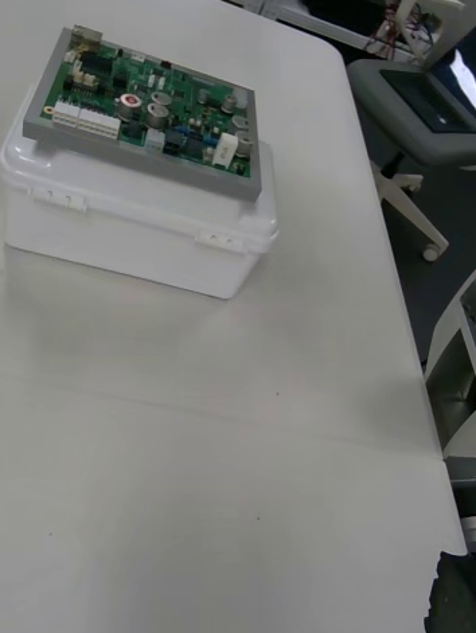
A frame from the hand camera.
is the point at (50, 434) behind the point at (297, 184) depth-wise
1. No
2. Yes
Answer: 1
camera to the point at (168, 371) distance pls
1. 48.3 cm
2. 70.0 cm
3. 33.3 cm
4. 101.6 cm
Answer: 1
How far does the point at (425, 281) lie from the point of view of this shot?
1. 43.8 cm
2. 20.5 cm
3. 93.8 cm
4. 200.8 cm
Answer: 4
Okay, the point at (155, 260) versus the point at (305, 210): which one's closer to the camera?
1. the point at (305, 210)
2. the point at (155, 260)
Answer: 2
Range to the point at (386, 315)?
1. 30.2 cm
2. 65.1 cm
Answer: 2
